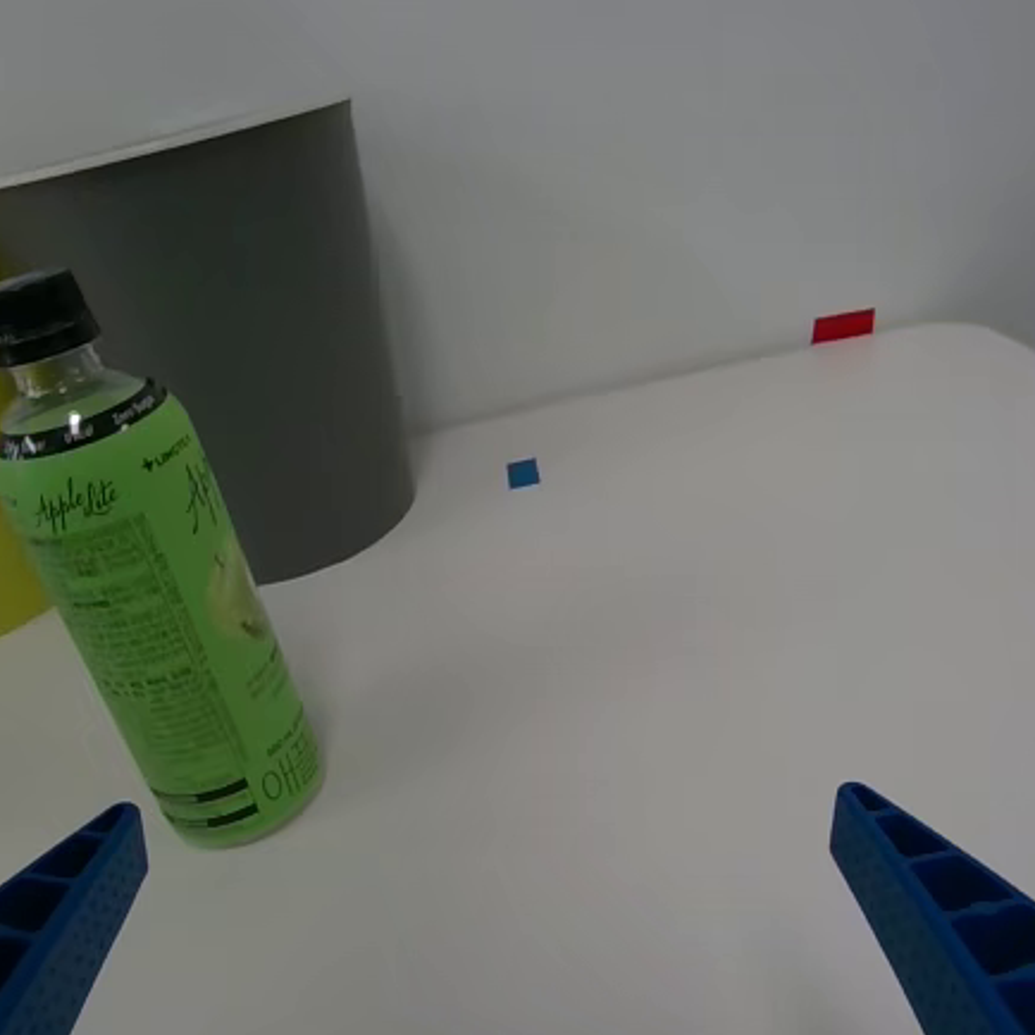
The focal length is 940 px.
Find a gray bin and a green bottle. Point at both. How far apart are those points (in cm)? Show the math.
Gray bin: pixel (234, 361), depth ≈ 45.3 cm
Green bottle: pixel (149, 597), depth ≈ 29.4 cm
Offset in the image plane ≈ 10.8 cm
Depth offset = 45.3 − 29.4 = 15.9 cm
Straight-line distance = √(offset in the image plane² + depth offset²) = √(10.8² + 15.9²) = 19.2 cm
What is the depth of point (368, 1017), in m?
0.274
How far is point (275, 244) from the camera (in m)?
0.437
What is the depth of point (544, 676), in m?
0.400
